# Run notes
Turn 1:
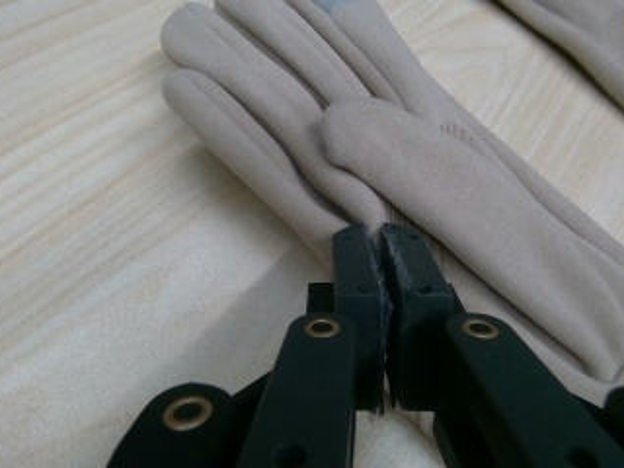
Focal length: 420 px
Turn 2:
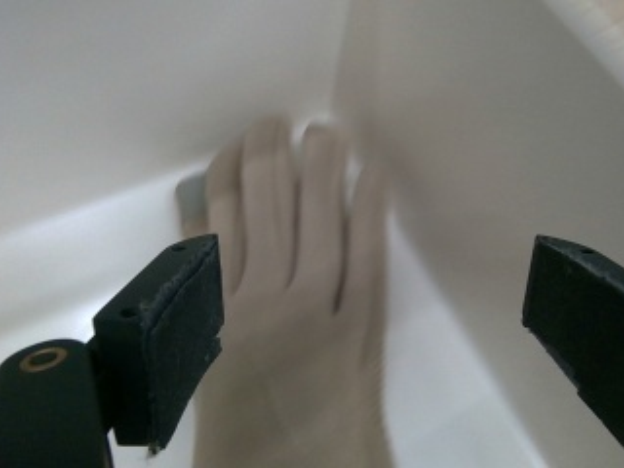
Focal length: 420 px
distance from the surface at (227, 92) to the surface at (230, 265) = 9 centimeters
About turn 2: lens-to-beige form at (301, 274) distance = 23 centimeters
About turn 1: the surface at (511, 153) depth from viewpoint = 14 centimeters
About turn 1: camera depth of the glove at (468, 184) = 11 centimeters
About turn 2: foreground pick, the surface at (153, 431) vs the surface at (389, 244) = The surface at (153, 431)
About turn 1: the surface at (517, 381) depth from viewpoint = 6 centimeters
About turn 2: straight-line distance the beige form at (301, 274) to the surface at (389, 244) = 5 centimeters
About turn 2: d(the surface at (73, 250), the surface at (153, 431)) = 18 centimeters
